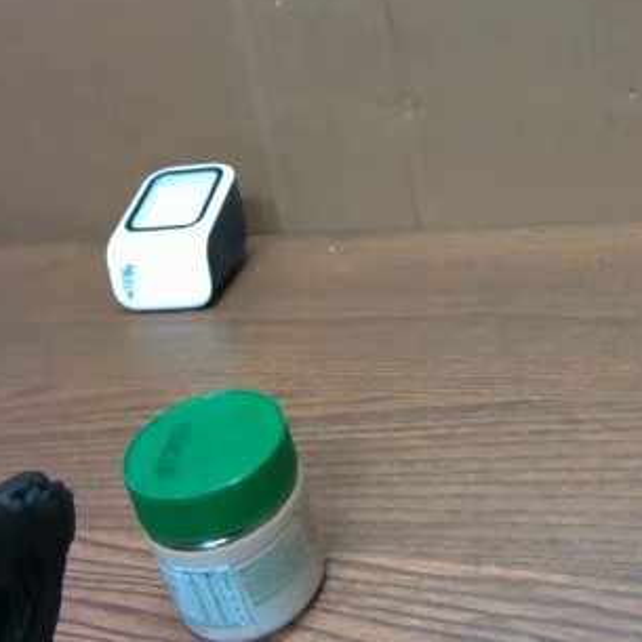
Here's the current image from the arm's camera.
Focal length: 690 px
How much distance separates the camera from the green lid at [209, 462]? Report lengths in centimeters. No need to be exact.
26 centimeters.
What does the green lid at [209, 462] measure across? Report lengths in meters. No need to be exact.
0.06 meters.
